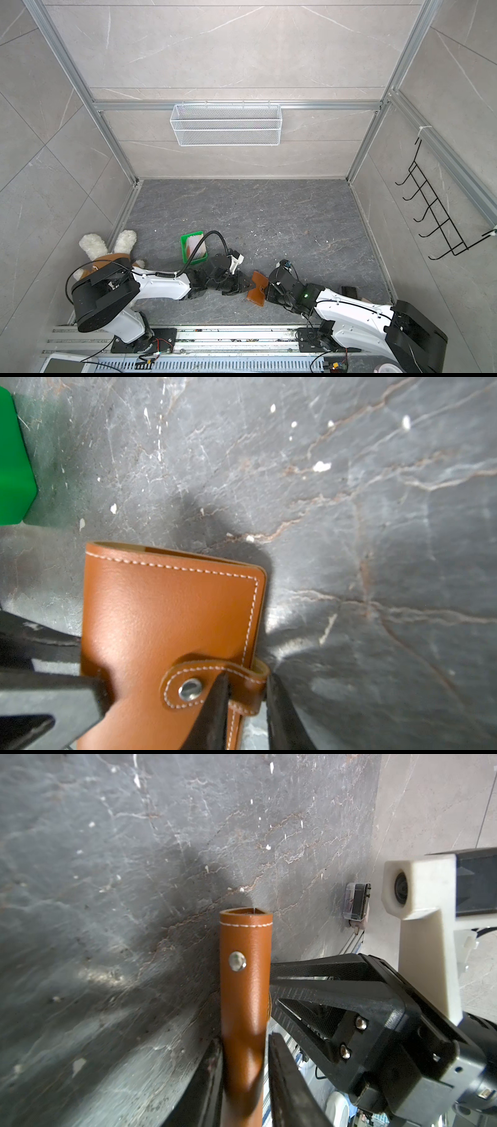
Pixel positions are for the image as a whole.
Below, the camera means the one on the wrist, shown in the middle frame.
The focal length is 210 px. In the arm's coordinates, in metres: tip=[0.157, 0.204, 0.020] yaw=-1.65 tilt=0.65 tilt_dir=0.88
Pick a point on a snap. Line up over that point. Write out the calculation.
Snap: pixel (190, 689)
Spot straight below the gripper: (246, 683)
Gap right in the image ~ -0.015 m
Gap up in the image ~ 0.003 m
Image right, in the arm's axes = (cos(yaw), sin(yaw)) = (cos(-1.65), sin(-1.65)) = (-0.079, -0.997)
Image up, in the arm's axes = (-sin(yaw), cos(yaw)) = (0.997, -0.079)
Move = gap right * image right + gap up * image up = -0.015 * (-0.079, -0.997) + 0.003 * (0.997, -0.079) = (0.004, 0.015) m
Target = tip + move = (0.157, 0.204) + (0.004, 0.015) = (0.161, 0.219) m
Length of the move = sqrt(0.004**2 + 0.015**2) = 0.016 m
Lined up before the move (within 0.02 m)? 0.016 < 0.02, so yes
